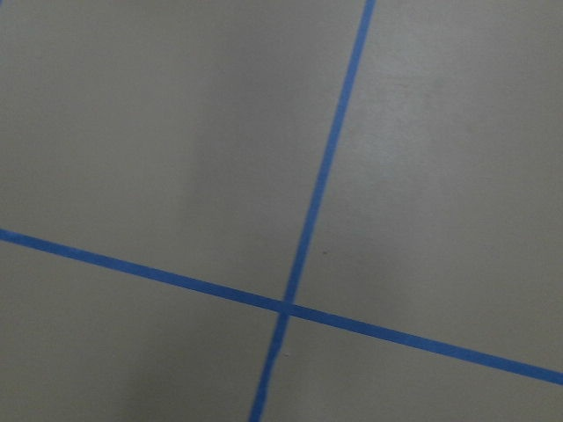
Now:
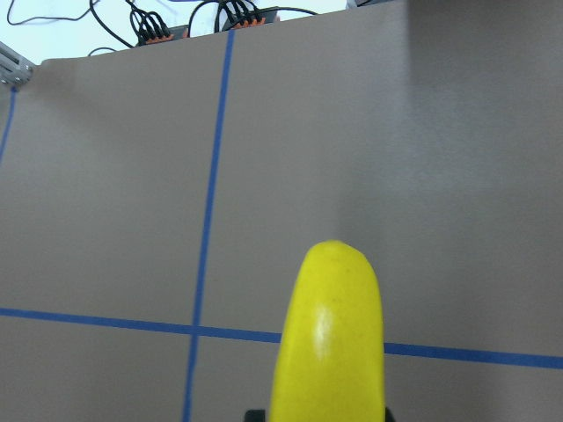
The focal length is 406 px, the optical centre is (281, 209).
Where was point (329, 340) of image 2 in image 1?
out of view
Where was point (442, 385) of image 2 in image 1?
out of view
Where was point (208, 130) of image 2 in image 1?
[329, 63]
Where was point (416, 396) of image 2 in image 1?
out of view
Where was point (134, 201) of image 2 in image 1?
[210, 122]
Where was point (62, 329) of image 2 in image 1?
[74, 269]
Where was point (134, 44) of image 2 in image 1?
out of view
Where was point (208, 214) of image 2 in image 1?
[319, 167]
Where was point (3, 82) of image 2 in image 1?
out of view
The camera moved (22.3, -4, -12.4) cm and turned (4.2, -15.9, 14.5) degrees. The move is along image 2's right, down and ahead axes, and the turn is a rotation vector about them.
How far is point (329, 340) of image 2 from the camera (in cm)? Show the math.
In image 1: out of view, so can't triangulate
Depth by eye ≈ 13.7 cm
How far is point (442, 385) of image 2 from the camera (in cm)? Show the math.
In image 1: out of view, so can't triangulate
Depth by eye ≈ 36.4 cm
